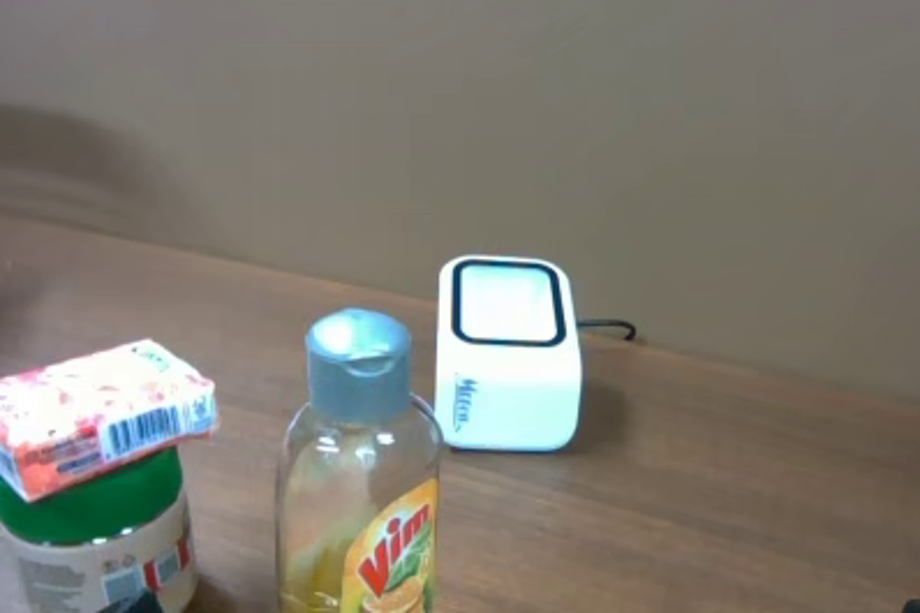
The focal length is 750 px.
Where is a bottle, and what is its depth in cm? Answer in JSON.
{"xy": [359, 456], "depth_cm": 22.9}
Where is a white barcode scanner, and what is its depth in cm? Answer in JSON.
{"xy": [507, 394], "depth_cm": 45.5}
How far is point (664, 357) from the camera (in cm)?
62.0
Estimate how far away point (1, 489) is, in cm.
27.2
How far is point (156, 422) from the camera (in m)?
0.284
